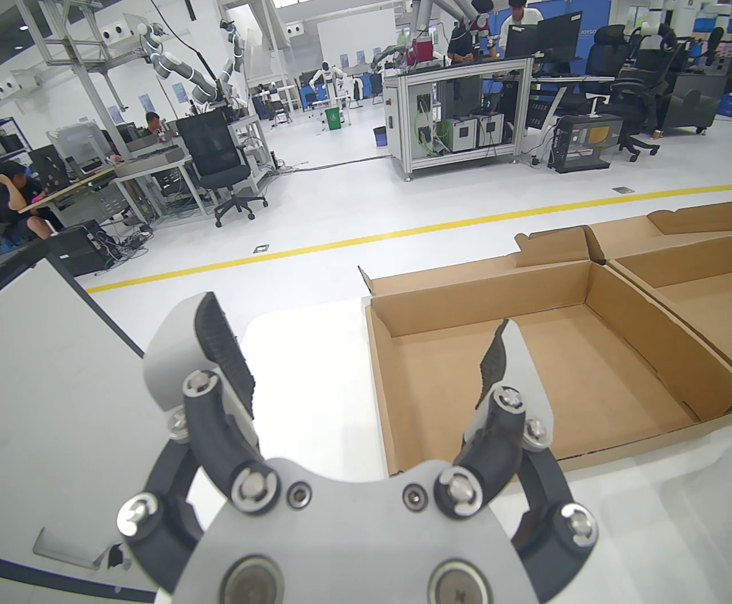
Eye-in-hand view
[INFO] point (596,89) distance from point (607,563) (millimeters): 4361
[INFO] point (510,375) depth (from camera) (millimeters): 92
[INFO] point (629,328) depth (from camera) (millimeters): 316
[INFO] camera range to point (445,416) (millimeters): 296
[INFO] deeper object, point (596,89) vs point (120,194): point (120,194)
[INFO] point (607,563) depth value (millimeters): 182
